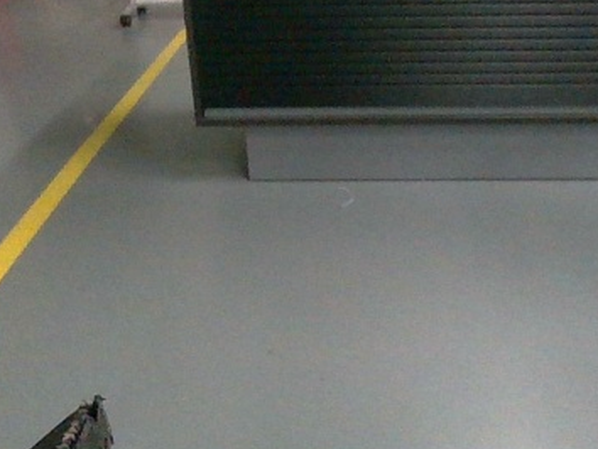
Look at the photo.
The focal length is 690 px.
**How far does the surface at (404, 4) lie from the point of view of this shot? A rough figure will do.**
128 cm

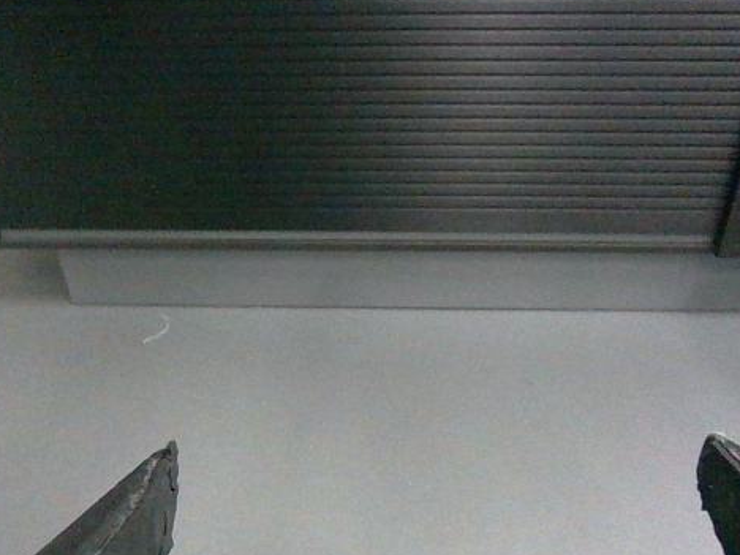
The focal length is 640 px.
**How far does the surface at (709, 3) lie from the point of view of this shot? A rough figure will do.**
96 cm

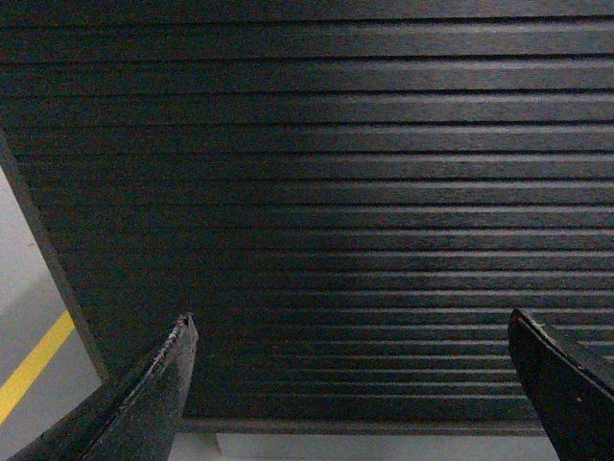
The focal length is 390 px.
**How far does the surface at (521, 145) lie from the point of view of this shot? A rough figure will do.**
30 cm

